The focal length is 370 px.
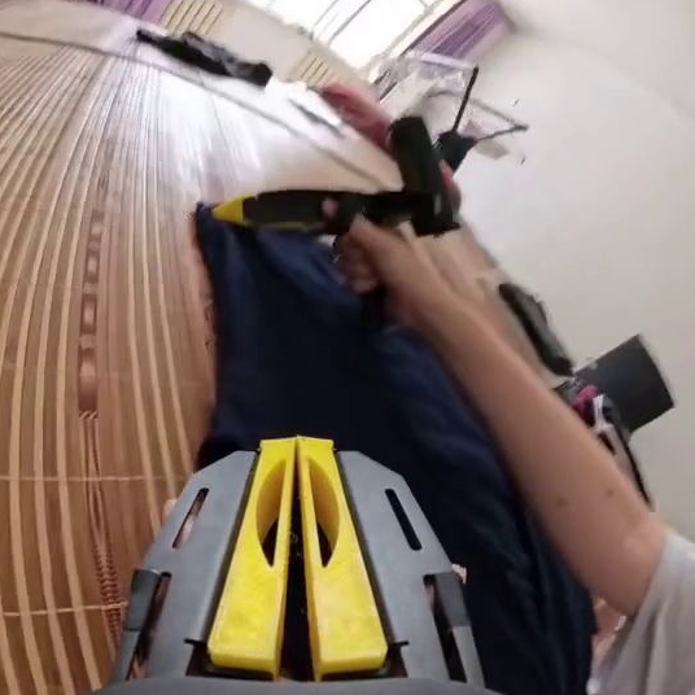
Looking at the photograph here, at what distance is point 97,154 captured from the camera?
13.72 inches

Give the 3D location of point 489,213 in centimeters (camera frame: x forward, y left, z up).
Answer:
(402.9, -161.7, 157.4)

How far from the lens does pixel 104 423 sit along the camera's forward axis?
18.5 centimetres

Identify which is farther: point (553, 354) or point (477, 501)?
point (553, 354)

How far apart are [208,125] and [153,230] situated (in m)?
0.41

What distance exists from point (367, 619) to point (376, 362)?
0.39 m

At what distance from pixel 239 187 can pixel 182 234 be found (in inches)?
7.63

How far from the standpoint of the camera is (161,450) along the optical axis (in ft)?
0.66

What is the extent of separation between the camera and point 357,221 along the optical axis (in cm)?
35.8

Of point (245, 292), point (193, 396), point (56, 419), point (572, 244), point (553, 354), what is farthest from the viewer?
point (572, 244)

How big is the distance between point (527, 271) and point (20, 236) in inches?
164.93

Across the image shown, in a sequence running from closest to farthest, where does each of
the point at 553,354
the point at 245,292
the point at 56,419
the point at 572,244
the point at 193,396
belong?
the point at 56,419
the point at 193,396
the point at 245,292
the point at 553,354
the point at 572,244

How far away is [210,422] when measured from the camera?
241 mm

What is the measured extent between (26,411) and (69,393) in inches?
1.17

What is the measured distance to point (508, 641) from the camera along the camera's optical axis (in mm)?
308

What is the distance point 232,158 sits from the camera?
1.856 ft

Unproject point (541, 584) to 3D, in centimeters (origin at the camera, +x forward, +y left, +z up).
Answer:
(42.4, -30.2, -32.1)

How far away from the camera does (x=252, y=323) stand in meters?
0.32

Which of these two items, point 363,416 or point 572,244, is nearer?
point 363,416

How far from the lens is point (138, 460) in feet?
0.61

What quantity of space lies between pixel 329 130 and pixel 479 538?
56.70 inches

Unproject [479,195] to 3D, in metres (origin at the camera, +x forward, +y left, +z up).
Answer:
(4.118, -1.544, 1.822)

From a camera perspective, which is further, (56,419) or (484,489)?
(484,489)
